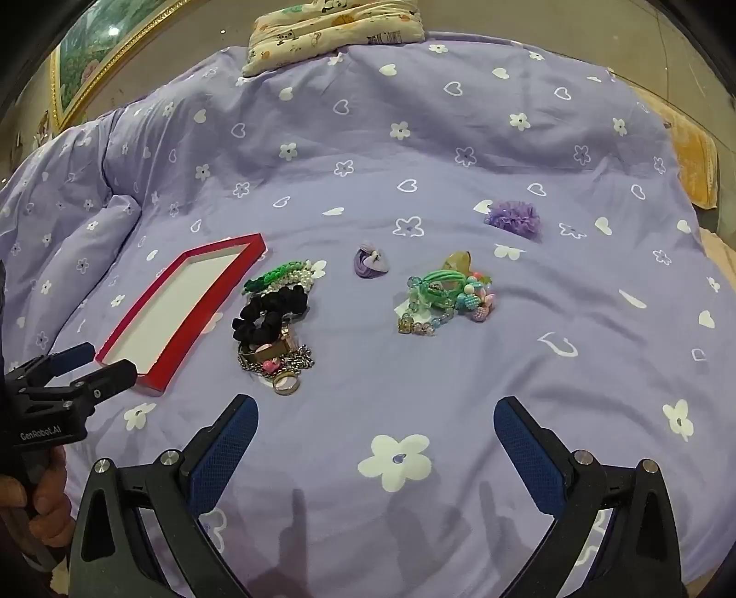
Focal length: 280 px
The surface at [379, 363] appears at a camera distance of 0.228 m.
When the surface at [554, 131] and the surface at [299, 549] are compared by camera distance, the farther is the surface at [554, 131].
The scene depth at the surface at [398, 537] is 0.119 m.
Between the surface at [355, 167] and the surface at [336, 209], the greater distance from the camera belongs to the surface at [355, 167].
The z-distance from the camera to the surface at [264, 114] is 0.494 m.
